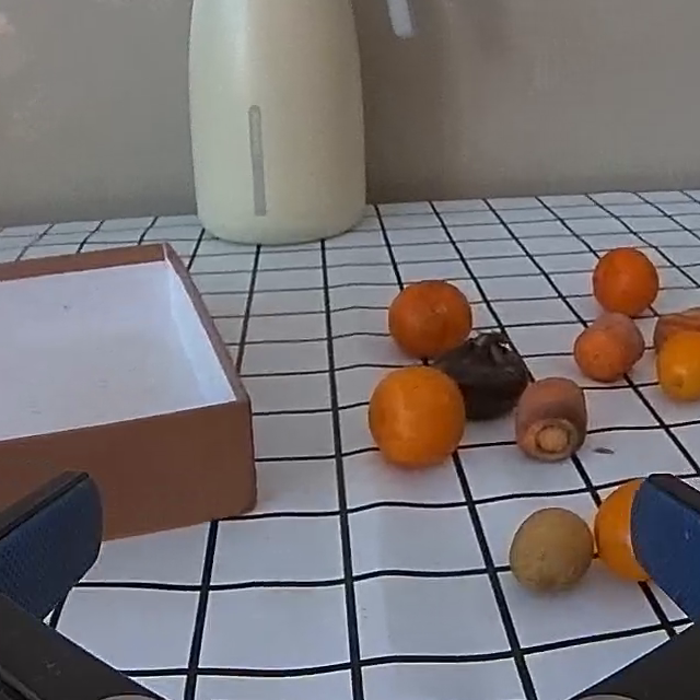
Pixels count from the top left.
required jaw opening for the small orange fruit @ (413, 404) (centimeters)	3.8
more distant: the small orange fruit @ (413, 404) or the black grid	small orange fruit
